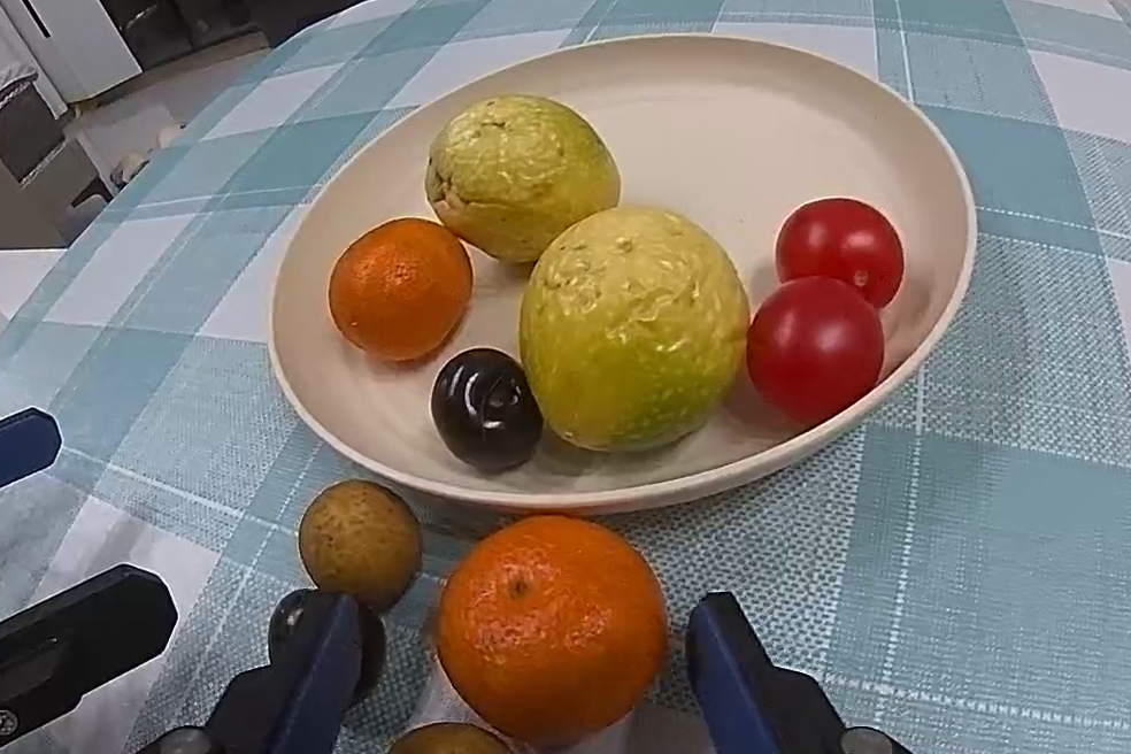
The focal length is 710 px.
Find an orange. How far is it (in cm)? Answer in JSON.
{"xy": [547, 614], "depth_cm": 10.9}
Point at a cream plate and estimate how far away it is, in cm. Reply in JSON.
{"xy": [726, 131], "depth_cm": 21.2}
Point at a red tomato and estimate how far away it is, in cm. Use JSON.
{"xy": [847, 240], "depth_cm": 13.8}
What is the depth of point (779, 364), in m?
0.128
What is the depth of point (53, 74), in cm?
244.7
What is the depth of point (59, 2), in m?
2.057
